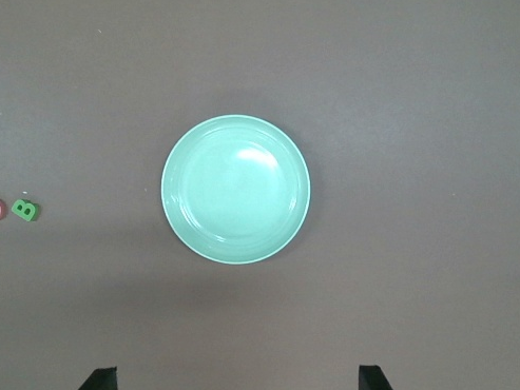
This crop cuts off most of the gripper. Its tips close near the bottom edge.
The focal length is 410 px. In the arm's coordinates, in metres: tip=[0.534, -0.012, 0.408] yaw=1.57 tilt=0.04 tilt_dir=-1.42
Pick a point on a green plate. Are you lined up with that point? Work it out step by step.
Green plate: at (235, 189)
Spot straight below the gripper: (266, 232)
Error right in the picture ≈ -0.042 m
Error up in the picture ≈ 0.060 m
Picture right, in the arm's axes = (cos(yaw), sin(yaw)) = (cos(1.57), sin(1.57)) = (0.001, 1.000)
Picture up, in the arm's axes = (-sin(yaw), cos(yaw)) = (-1.000, 0.001)
Move = error right · picture right + error up · picture up = -0.042 · (0.001, 1.000) + 0.060 · (-1.000, 0.001) = (-0.060, -0.042) m
New position = tip + move = (0.534, -0.012) + (-0.060, -0.042) = (0.474, -0.054) m
Length of the move = √((-0.060)² + (-0.042)²) = 0.073 m
Lined up (within 0.02 m)? 0.073 ≥ 0.02, so no
